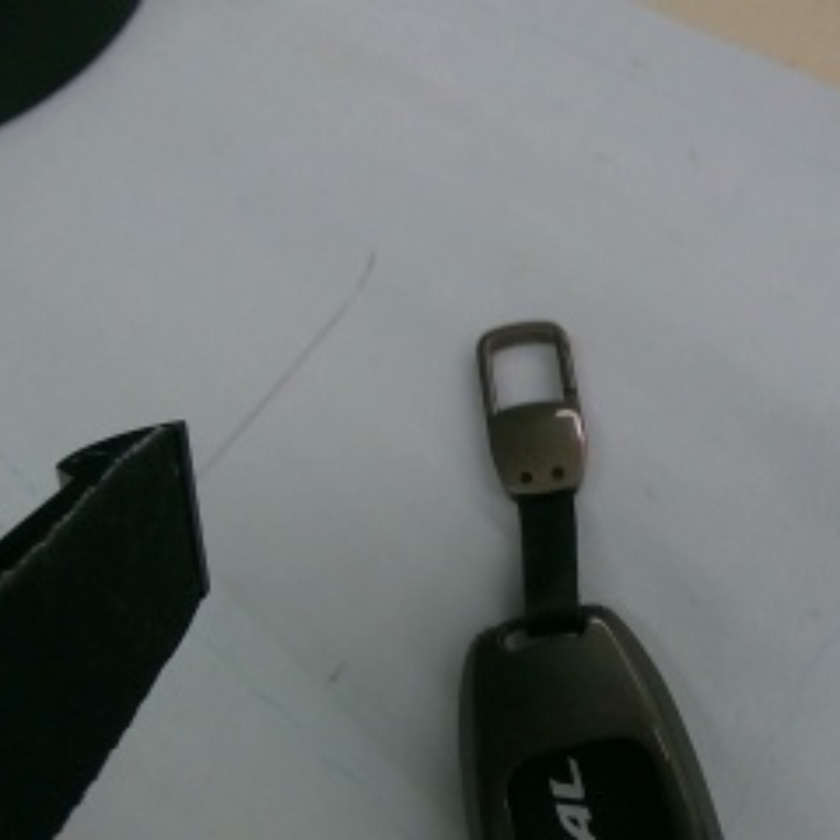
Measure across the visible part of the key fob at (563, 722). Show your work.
Physical size ≈ 3.7 cm
Endpoints: (463, 722), (680, 722)
Apparent size = 680 - 463 = 217 px
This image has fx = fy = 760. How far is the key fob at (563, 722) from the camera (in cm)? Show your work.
Depth = focal length * physical size / apparent size = 760 * 3.7 / 217 = 13.0 cm
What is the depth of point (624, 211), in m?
0.191
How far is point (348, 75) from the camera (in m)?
0.218
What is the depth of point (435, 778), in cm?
14.5
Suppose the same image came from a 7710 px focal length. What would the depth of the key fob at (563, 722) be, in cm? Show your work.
Depth = focal length * physical size / apparent size = 7710 * 3.7 / 217 = 131.5 cm
